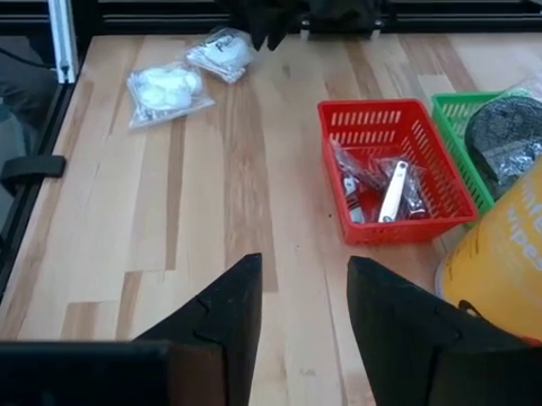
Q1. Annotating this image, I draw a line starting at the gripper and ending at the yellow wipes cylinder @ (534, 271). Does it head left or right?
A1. Right

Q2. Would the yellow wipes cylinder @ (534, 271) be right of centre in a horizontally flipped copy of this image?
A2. No

